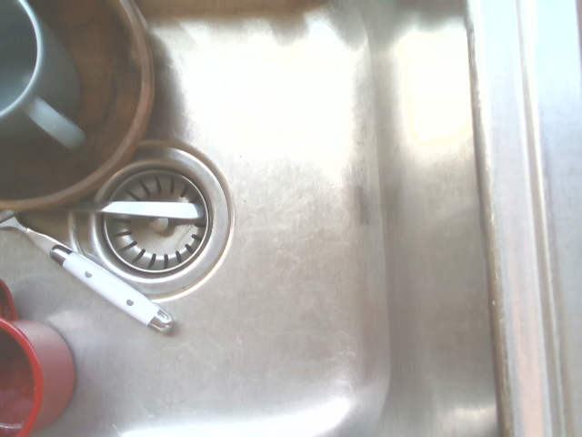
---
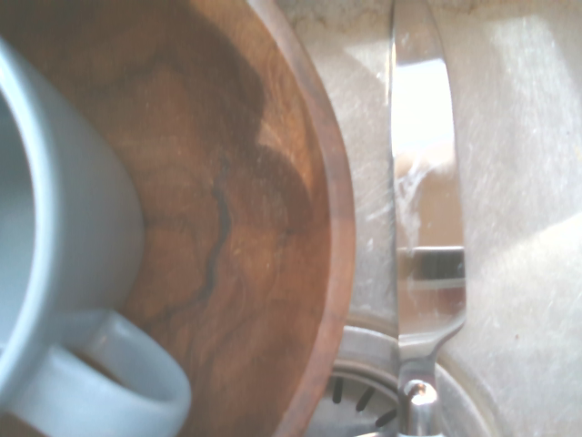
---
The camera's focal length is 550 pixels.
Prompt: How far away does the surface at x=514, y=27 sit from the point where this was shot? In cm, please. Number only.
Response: 18.3

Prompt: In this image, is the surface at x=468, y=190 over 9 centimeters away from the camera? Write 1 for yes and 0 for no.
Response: 1

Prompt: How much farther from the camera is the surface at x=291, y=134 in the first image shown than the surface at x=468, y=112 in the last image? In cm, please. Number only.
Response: 23.1

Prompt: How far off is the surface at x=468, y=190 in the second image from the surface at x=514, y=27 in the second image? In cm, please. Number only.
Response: 5.6

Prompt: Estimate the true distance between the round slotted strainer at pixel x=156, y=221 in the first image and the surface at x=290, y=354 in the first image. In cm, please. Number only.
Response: 14.0

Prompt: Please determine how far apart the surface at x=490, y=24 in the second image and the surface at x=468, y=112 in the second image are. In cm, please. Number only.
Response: 3.0

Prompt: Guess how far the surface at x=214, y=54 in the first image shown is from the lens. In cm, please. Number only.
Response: 41.7

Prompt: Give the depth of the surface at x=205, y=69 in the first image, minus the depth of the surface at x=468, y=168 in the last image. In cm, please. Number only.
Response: 23.3

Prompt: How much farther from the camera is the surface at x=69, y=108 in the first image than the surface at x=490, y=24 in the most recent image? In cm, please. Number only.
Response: 21.3

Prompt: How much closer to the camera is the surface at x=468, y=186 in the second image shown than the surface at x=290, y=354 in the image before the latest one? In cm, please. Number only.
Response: 22.3

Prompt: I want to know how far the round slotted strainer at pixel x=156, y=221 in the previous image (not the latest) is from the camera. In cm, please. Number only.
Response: 41.4

